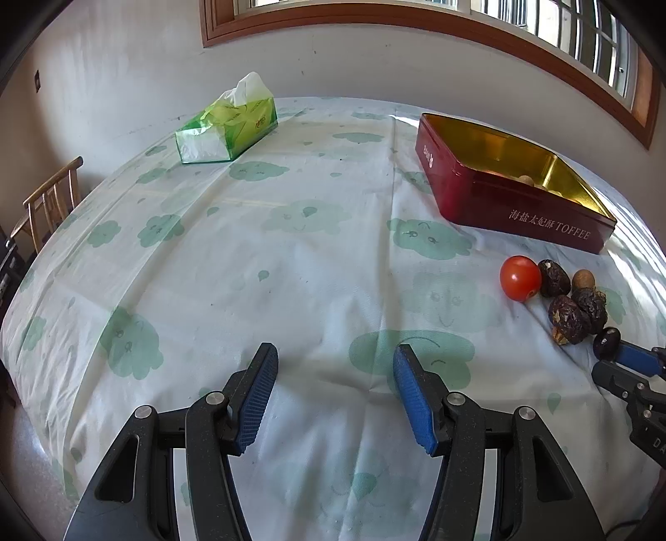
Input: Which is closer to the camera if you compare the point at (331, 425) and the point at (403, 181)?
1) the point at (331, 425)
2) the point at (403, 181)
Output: 1) the point at (331, 425)
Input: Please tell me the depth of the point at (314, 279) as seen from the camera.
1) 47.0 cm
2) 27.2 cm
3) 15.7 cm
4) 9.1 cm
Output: 3) 15.7 cm
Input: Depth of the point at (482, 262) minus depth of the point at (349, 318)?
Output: 2.7 cm
